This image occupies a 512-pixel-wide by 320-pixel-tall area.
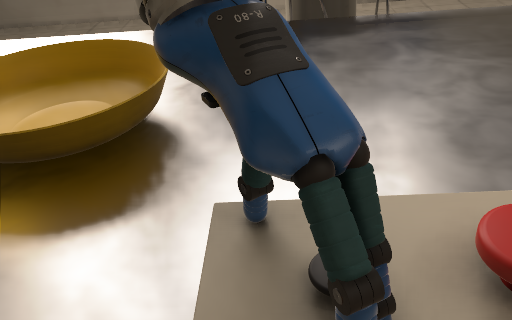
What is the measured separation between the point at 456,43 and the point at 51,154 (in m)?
0.499

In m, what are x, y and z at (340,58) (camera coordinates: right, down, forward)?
(0.106, -0.128, 0.579)

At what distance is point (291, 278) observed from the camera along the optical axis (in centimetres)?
26.0

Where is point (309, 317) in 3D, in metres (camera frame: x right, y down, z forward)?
(0.027, 0.081, 0.236)

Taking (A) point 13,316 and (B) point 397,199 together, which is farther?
(B) point 397,199

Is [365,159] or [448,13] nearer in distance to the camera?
[365,159]

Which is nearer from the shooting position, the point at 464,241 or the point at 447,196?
the point at 464,241

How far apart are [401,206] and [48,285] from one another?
231 mm

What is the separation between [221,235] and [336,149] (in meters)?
0.135

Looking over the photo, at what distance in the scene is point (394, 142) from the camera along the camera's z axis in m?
0.398

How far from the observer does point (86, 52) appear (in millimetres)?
538

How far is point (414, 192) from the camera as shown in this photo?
337mm

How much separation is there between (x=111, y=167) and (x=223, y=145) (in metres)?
0.099

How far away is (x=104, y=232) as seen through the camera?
32.5 cm

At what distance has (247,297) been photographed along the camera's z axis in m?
0.251

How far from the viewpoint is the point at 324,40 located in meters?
0.643

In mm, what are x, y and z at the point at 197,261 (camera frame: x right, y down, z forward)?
(-37, 65, 294)

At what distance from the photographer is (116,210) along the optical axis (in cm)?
34.6

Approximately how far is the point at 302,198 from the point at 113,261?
6.63 inches

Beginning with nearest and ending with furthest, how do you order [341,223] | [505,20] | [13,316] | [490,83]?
[341,223]
[13,316]
[490,83]
[505,20]

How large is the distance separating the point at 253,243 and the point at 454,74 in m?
0.348

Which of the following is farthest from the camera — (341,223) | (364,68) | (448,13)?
(448,13)

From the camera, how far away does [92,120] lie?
365mm
